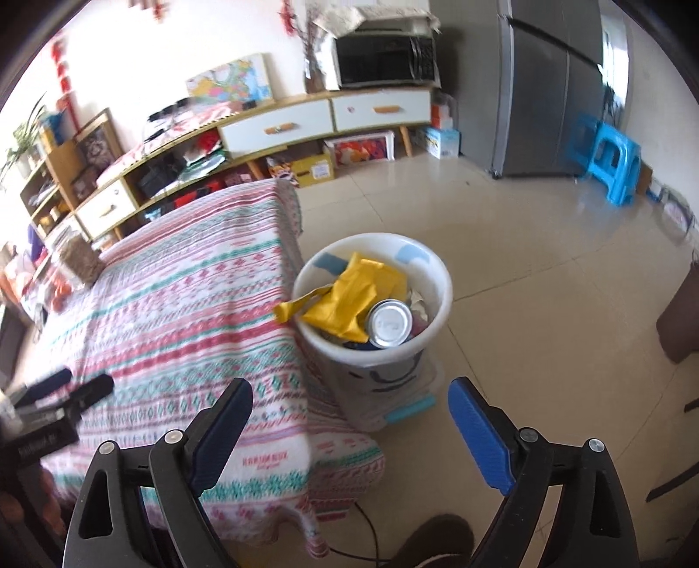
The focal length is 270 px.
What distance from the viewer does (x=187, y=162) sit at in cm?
95.7

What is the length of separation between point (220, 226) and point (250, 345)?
0.26 metres

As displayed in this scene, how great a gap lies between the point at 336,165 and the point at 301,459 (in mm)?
1297

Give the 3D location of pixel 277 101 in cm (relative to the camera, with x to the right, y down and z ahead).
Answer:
(-34.0, -95.2, 94.0)

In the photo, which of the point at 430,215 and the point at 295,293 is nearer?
the point at 295,293

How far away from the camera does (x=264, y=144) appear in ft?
3.19

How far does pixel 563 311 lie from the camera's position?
596 mm

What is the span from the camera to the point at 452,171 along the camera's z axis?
1108 mm

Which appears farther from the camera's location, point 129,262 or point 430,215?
point 430,215

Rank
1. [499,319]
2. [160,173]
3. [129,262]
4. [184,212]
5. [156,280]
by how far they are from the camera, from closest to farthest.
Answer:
[156,280]
[129,262]
[184,212]
[499,319]
[160,173]

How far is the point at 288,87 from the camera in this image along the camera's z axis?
3.217 feet

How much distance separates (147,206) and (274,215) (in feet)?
3.50

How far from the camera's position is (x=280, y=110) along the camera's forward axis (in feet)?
2.87

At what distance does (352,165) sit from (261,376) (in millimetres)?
1244

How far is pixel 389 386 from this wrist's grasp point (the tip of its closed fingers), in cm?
25.1

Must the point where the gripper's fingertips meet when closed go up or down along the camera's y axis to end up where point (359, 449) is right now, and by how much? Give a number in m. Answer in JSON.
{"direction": "down", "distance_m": 0.136}

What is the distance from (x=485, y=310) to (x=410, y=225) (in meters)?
0.40

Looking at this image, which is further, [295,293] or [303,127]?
[303,127]

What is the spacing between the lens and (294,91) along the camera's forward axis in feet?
3.31

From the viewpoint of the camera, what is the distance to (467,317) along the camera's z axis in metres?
0.63

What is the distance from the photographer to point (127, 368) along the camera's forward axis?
25.9 centimetres

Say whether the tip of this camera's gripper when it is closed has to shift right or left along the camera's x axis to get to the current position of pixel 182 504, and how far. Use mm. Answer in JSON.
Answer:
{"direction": "left", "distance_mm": 40}

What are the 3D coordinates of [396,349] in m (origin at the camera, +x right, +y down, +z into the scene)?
(0.043, 0.040, 0.256)

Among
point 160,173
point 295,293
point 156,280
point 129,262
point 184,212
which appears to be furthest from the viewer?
point 160,173

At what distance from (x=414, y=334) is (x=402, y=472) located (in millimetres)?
333

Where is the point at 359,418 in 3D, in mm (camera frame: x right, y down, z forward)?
(13, 170, 389)

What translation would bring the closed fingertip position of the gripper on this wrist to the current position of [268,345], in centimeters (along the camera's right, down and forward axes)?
(-8.6, 0.2, 13.6)
